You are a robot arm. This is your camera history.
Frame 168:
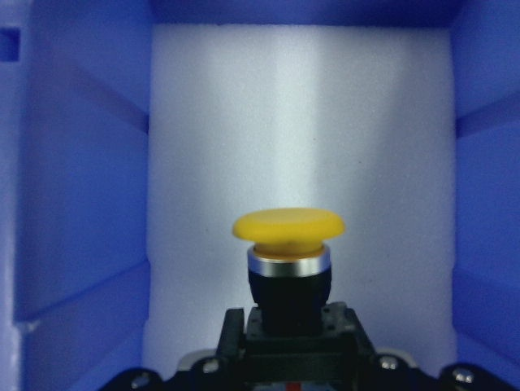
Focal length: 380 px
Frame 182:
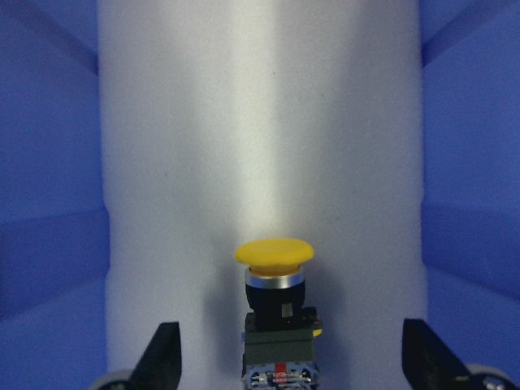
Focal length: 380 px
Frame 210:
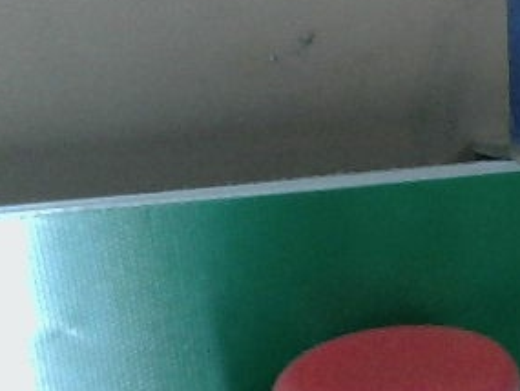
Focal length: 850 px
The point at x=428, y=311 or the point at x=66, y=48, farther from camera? the point at x=66, y=48
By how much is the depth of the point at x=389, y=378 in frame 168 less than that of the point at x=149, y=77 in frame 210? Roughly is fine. 5 inches
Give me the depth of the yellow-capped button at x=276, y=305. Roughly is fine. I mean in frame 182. 7 inches
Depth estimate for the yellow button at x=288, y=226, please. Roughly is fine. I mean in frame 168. 5 inches
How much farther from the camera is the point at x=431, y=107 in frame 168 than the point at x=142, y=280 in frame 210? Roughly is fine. 2 inches
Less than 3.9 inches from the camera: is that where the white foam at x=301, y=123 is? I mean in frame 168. no
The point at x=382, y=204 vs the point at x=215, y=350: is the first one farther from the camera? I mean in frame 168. yes
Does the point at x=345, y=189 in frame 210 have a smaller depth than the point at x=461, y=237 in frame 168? yes
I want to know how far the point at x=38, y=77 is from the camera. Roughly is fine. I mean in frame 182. 6 inches
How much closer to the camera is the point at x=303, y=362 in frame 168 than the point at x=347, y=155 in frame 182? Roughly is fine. 3 inches
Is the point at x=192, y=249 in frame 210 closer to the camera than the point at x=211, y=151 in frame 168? yes
